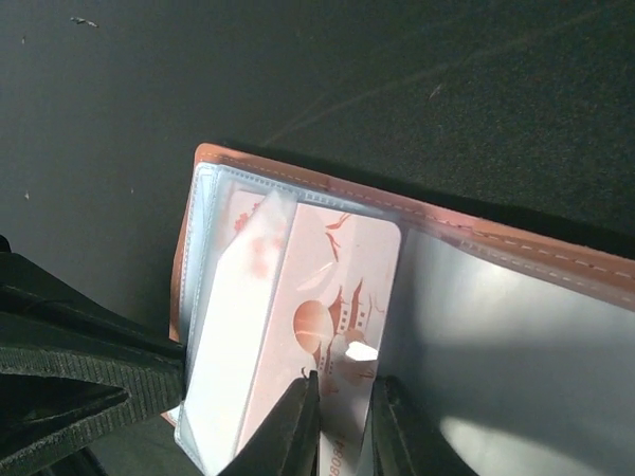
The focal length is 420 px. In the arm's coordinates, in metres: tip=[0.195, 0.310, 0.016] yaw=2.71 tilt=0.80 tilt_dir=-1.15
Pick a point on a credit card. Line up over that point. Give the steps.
Credit card: at (339, 275)
Going straight down, the gripper lands at: (346, 399)
Offset right in the image ≈ -0.001 m
Offset up in the image ≈ 0.029 m
Image right, in the arm's axes = (cos(yaw), sin(yaw)) = (cos(2.71), sin(2.71)) = (-0.908, 0.418)
Image up, in the arm's axes = (-sin(yaw), cos(yaw)) = (-0.418, -0.908)
Move = offset right × image right + offset up × image up = -0.001 × (-0.908, 0.418) + 0.029 × (-0.418, -0.908) = (-0.011, -0.027) m
Goal = tip + move = (0.195, 0.310) + (-0.011, -0.027) = (0.184, 0.283) m
Distance to move = √((-0.011)² + (-0.027)²) = 0.029 m
Lined up before moving (within 0.02 m)? 0.029 ≥ 0.02, so no
